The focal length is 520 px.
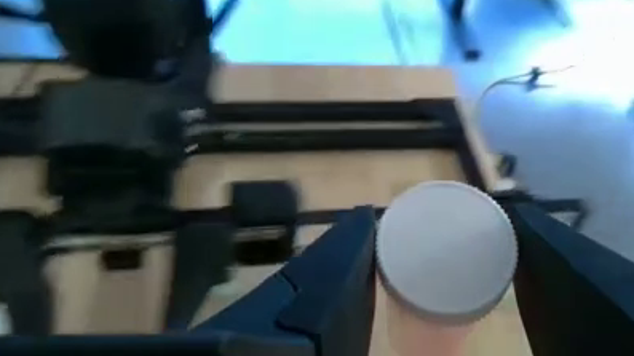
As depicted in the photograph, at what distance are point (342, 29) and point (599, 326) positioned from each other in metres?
2.526

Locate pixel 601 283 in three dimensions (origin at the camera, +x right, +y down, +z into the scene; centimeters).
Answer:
(3.8, 1.4, 6.6)

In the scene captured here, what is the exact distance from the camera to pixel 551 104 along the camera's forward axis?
82.77 inches

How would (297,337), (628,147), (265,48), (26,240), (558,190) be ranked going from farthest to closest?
(265,48) > (628,147) > (558,190) > (26,240) > (297,337)

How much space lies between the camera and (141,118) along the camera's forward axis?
259 mm

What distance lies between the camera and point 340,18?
254.7cm

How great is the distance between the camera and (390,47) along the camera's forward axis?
2379 mm

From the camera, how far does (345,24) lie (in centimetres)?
251.4

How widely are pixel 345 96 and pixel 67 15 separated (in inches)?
18.67

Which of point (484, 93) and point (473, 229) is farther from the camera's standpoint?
point (484, 93)

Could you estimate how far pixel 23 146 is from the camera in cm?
60.0

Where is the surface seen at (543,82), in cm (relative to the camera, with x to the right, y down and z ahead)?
(103.9, -43.7, 221.4)

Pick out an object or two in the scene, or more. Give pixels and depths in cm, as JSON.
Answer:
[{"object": "pink bottle", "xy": [438, 268], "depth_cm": 9.3}]

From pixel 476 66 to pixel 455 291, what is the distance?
2.370 meters

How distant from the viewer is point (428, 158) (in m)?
0.624

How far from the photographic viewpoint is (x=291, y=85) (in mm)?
714

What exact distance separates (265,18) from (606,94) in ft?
5.400

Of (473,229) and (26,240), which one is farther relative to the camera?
(26,240)
